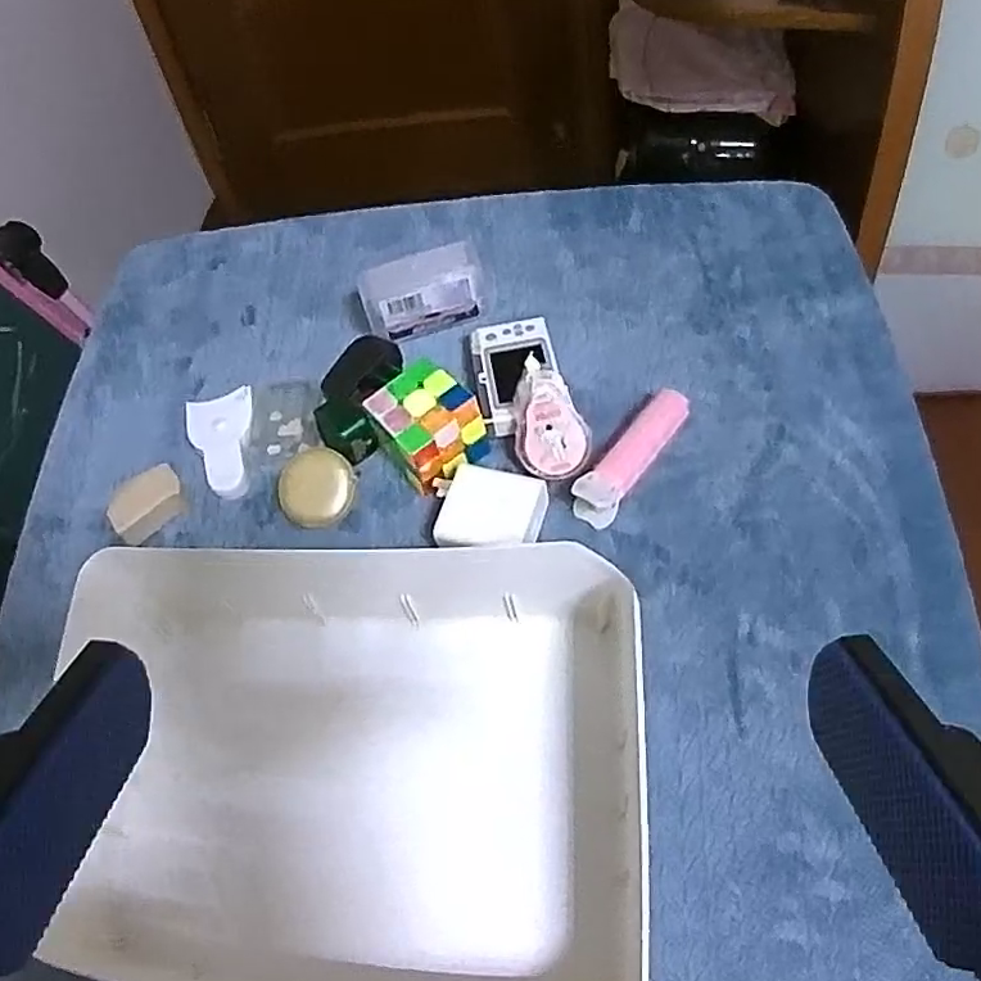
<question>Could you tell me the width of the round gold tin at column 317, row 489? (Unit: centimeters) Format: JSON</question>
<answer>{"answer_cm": 5.5}</answer>
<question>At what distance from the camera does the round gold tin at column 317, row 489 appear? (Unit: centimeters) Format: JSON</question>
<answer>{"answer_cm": 49.9}</answer>
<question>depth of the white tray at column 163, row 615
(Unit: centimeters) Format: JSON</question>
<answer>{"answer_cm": 46.6}</answer>
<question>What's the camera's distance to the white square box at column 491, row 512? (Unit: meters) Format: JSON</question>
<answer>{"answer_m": 0.463}</answer>
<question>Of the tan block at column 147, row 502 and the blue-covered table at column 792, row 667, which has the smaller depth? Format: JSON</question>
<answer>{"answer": "blue-covered table"}</answer>
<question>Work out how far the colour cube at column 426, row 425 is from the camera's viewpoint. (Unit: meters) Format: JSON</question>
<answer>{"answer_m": 0.478}</answer>
